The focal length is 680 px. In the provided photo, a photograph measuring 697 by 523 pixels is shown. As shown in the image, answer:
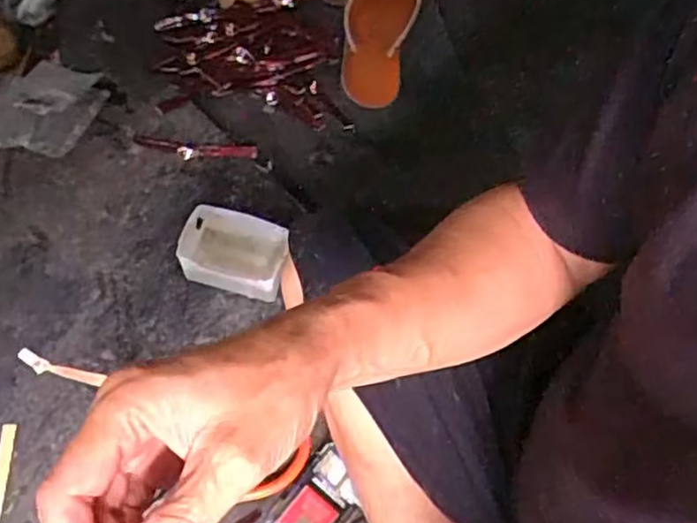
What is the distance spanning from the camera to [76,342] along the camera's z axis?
669 mm

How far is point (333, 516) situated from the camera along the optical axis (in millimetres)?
625

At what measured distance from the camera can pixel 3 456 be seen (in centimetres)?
62.0

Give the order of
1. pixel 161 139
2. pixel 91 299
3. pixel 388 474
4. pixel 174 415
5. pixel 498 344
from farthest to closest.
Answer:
pixel 161 139 → pixel 91 299 → pixel 388 474 → pixel 498 344 → pixel 174 415

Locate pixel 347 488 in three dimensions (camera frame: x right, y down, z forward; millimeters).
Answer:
(-1, 213, 639)

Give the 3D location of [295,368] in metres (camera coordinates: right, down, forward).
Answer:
(-0.022, 0.045, 0.284)

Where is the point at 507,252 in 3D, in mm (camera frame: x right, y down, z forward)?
(95, -5, 407)

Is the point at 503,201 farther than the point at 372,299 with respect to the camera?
Yes

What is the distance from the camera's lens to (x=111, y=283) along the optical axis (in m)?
0.69

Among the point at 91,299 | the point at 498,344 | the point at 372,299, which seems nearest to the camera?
the point at 372,299

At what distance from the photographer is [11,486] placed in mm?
611

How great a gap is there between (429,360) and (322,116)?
510 mm

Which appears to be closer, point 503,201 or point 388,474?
point 503,201

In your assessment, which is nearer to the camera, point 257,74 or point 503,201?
point 503,201

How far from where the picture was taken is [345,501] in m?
0.64

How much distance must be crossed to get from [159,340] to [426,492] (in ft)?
0.97

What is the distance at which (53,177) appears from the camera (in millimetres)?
745

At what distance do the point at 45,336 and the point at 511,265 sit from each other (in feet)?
1.57

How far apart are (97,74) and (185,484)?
2.377 feet

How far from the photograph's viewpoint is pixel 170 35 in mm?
872

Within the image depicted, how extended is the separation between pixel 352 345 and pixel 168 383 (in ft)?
0.29

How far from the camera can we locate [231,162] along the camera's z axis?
752mm

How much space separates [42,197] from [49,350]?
169 millimetres
